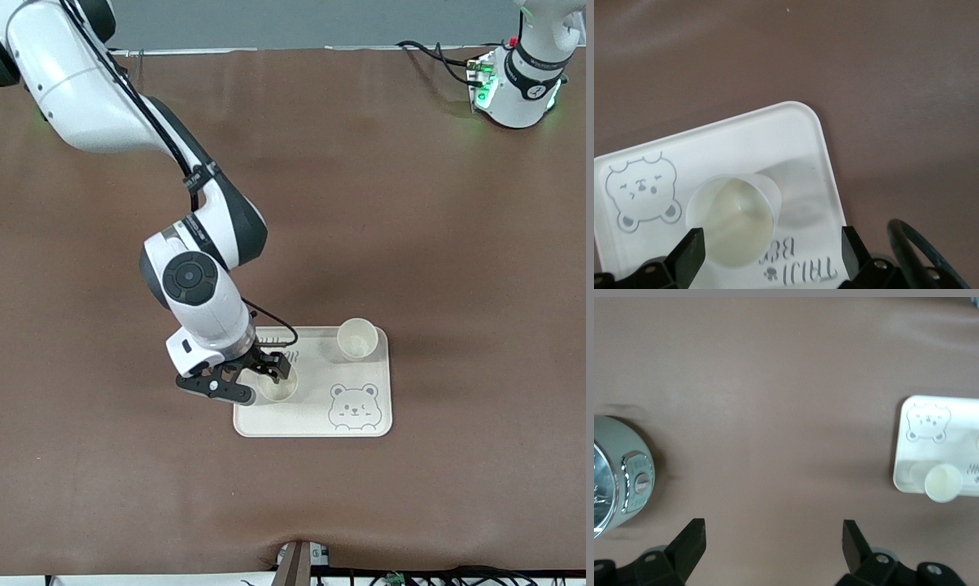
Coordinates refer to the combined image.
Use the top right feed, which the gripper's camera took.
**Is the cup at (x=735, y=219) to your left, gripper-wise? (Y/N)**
Y

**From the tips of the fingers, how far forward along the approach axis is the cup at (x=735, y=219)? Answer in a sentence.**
Depth-wise, along the approach, the cup at (x=735, y=219) lies in front of the fingers by 9 cm.

